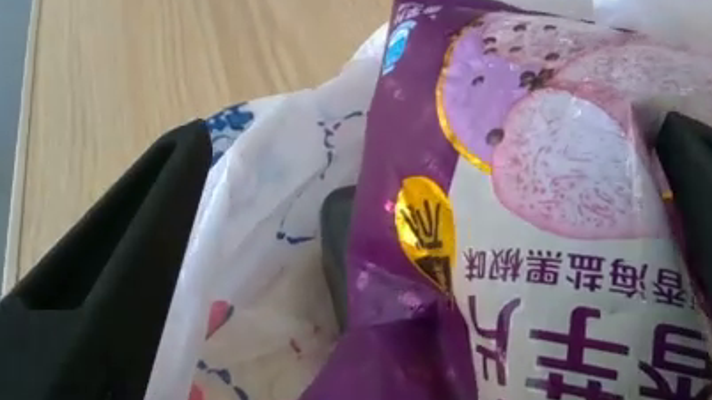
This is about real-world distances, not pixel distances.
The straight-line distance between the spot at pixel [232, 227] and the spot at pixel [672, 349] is 5 in.
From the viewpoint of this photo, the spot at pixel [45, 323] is 3 in away.
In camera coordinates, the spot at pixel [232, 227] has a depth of 7 in.
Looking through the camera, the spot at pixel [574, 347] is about 4 in away.
